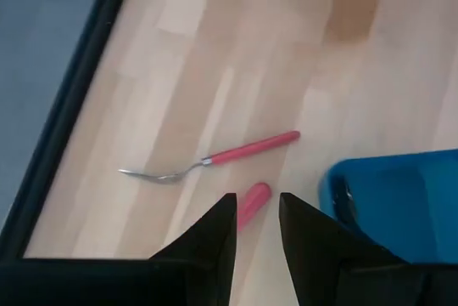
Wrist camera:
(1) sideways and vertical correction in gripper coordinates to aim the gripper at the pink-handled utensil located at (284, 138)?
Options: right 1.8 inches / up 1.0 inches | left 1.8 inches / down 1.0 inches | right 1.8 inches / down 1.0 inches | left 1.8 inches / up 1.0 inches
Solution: right 1.8 inches / down 1.0 inches
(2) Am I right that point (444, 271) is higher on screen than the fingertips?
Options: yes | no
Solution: no
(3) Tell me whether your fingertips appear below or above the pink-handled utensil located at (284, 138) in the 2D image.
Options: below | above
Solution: below
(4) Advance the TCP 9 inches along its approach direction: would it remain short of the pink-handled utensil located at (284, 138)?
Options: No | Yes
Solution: No
